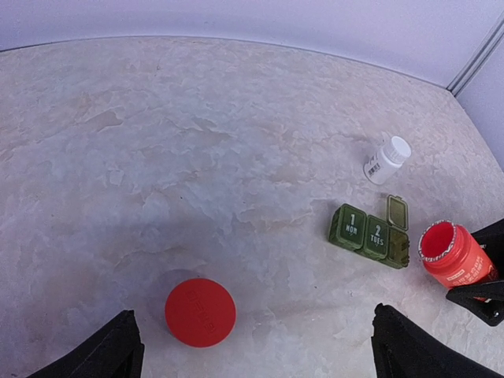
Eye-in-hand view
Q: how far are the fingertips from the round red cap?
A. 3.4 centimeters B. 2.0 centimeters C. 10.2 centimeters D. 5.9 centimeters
C. 10.2 centimeters

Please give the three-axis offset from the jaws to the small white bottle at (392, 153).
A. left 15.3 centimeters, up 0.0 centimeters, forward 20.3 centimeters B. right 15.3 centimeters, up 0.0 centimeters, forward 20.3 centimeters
B. right 15.3 centimeters, up 0.0 centimeters, forward 20.3 centimeters

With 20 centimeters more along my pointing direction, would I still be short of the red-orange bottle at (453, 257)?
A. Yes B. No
B. No

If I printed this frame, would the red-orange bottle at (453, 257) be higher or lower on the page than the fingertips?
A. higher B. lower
A. higher

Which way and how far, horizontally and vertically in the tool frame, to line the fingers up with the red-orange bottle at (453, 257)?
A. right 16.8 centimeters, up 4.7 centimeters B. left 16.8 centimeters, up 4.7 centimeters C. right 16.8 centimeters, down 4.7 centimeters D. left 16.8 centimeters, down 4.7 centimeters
C. right 16.8 centimeters, down 4.7 centimeters

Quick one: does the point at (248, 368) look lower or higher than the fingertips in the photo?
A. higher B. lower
B. lower

